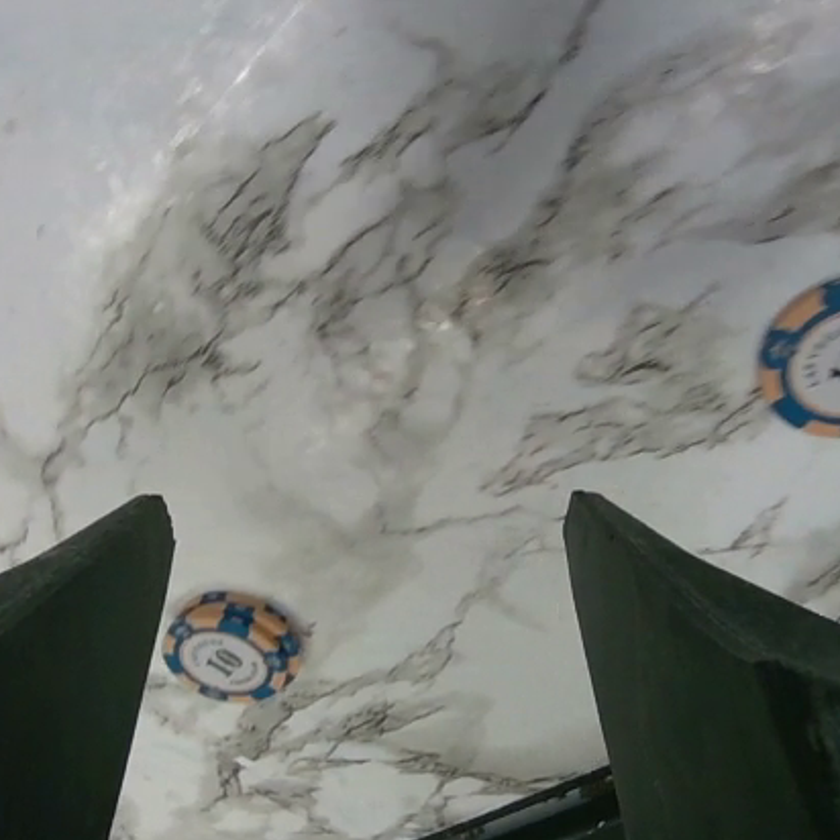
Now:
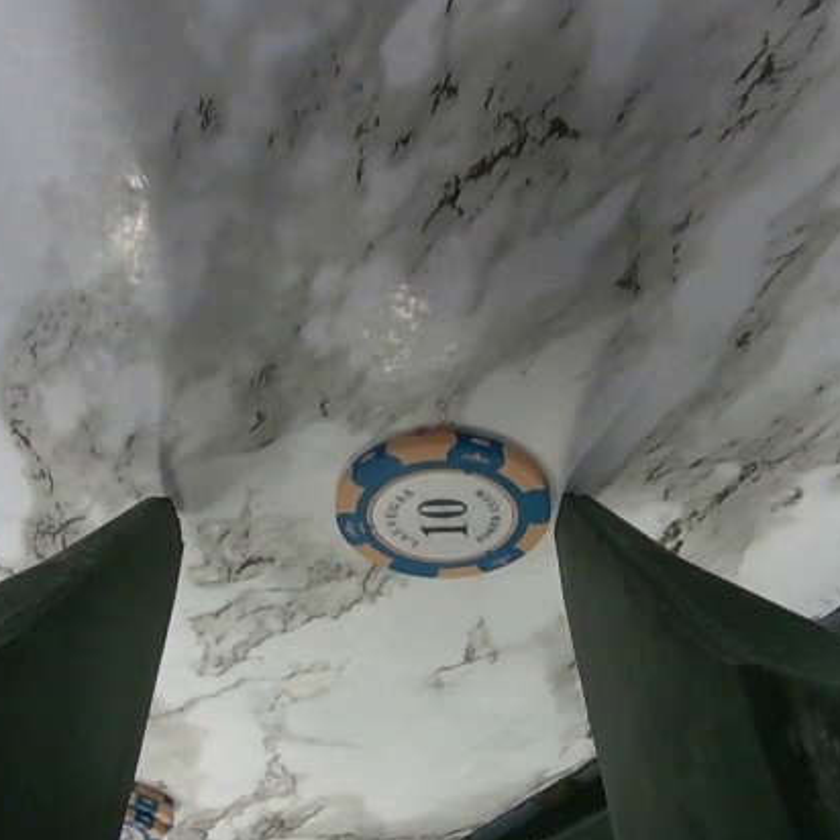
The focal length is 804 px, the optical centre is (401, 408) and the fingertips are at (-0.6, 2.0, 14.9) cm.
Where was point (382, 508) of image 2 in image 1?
[815, 339]
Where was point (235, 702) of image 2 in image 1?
[481, 535]
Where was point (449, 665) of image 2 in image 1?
[713, 548]
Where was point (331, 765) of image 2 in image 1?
[496, 651]
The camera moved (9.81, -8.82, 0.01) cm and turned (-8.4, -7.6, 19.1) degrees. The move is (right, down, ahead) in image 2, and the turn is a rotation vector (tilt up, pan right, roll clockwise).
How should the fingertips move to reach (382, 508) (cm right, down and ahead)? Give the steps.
Match in image 1: (815, 339)
Lens distortion: small
Corrected for the turn = (815, 339) rotated by (8.4, 7.6, -19.1) degrees = (905, 40)
Parallax in x = 905 - 382 = 523 px
Pixels from centre = 905 - 401 = 504 px
Depth = (focal length × move right - pixels from centre × move ahead) / parallax = (804 × 9.81 - 504 × 0.01) / 523 = (7887.24 - 5.04) / 523 = 7882.2 / 523 = 15.1 cm
Right of the camera = (x - centre x) × depth / focal length = (382 - 401) × 15.1 / 804 = -0.4 cm
Down from the camera = (y - centre y) × depth / focal length = (508 - 408) × 15.1 / 804 = 1.9 cm
Offset = (right, down, depth) - fingertips = (-0.4, 1.9, 15.1) - (-0.6, 2.0, 14.9) = (0.2, -0.1, 0.2) cm
Between the fingers? yes
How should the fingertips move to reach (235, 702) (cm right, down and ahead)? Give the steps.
Match in image 1: (481, 535)
Lens distortion: small
Corrected for the turn = (481, 535) rotated by (8.4, 7.6, -19.1) degrees = (606, 368)
Parallax in x = 606 - 235 = 371 px
Pixels from centre = 606 - 401 = 205 px
Depth = (focal length × move right - pixels from centre × move ahead) / parallax = (804 × 9.81 - 205 × 0.01) / 371 = (7887.24 - 2.05) / 371 = 7885.19 / 371 = 21.3 cm
Right of the camera = (x - centre x) × depth / focal length = (235 - 401) × 21.3 / 804 = -4.4 cm
Down from the camera = (y - centre y) × depth / focal length = (702 - 408) × 21.3 / 804 = 7.8 cm
Offset = (right, down, depth) - fingertips = (-4.4, 7.8, 21.3) - (-0.6, 2.0, 14.9) = (-3.8, 5.8, 6.4) cm
Between the fingers? no
